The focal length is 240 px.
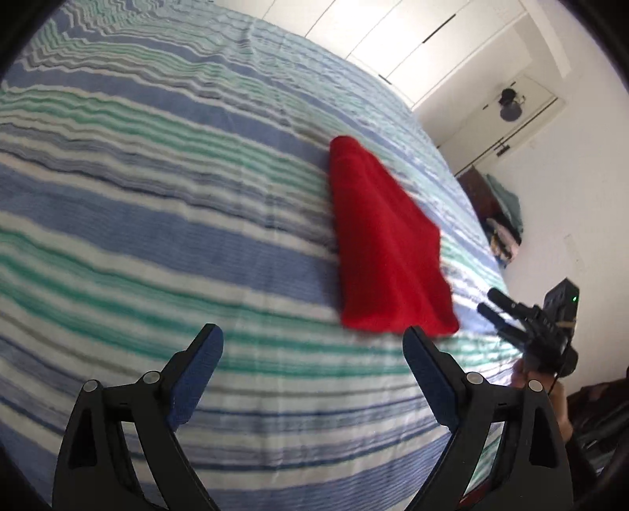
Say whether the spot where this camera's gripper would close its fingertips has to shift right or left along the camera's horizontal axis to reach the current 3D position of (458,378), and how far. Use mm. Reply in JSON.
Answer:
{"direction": "right", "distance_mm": 53}

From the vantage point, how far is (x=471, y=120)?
79.48 inches

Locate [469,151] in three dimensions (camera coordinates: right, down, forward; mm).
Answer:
(1734, -1203, 2082)

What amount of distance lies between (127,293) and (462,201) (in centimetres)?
93.7

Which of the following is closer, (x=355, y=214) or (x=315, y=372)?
(x=315, y=372)

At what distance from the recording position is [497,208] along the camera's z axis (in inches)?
58.15

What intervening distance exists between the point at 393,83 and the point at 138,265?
8.009ft

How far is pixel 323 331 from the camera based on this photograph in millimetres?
203

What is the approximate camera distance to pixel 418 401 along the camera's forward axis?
225 millimetres

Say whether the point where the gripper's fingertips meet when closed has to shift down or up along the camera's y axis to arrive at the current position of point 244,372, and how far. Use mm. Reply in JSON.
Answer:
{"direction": "down", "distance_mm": 43}

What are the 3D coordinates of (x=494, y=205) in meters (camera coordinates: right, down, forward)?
(1.441, -0.429, 1.496)

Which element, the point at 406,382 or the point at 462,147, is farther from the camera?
the point at 462,147

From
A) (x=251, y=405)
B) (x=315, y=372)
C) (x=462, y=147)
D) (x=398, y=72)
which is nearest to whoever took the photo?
(x=251, y=405)

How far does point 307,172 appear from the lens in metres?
0.300

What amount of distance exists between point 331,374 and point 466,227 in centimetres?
65.3

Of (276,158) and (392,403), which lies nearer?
(392,403)

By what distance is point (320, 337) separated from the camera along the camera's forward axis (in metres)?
0.198

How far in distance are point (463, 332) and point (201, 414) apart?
16.11 inches

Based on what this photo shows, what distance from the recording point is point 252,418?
136 millimetres

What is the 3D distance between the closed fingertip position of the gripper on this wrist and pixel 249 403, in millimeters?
77

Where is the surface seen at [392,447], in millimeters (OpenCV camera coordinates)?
(80, 187, 180)

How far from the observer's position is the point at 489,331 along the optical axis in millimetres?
428

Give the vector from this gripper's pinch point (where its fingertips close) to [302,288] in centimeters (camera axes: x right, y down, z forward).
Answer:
(-0.9, -0.9, 8.3)

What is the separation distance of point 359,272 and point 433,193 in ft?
1.545

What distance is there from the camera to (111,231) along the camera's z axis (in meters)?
0.140

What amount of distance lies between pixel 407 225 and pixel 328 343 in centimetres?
23.3

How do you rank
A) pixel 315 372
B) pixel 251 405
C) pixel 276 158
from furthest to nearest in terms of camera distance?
pixel 276 158 > pixel 315 372 > pixel 251 405
